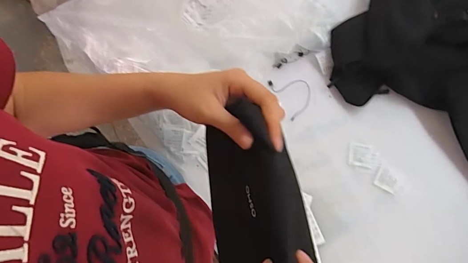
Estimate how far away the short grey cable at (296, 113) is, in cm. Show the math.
Opposite edges: (269, 87), (310, 87)
True size: about 7.5 cm
Apparent size = 310 - 269 = 41 px
Focal length: about 330 px
Depth = focal length * true size / apparent size = 330 * 7.5 / 41 = 60.4 cm
